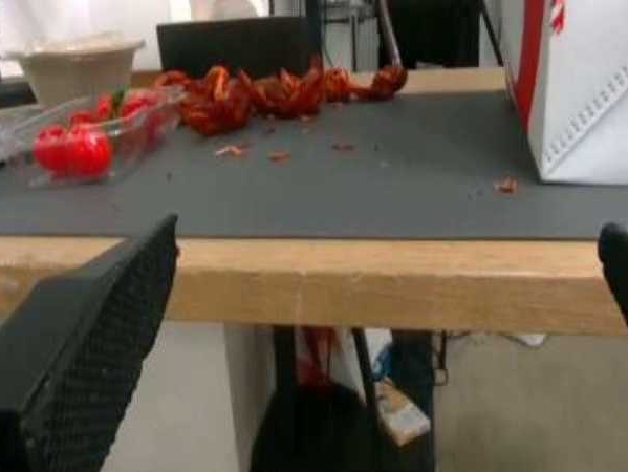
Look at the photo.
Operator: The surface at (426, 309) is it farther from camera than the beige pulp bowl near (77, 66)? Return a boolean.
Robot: false
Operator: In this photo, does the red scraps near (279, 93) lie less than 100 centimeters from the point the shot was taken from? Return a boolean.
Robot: true
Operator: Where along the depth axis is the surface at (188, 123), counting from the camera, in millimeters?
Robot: 495 millimeters
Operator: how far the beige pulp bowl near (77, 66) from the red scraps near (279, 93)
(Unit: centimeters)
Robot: 23.8 centimeters
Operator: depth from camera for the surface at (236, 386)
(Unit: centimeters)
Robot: 118.7 centimeters
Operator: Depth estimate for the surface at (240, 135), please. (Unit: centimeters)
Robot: 49.6 centimeters
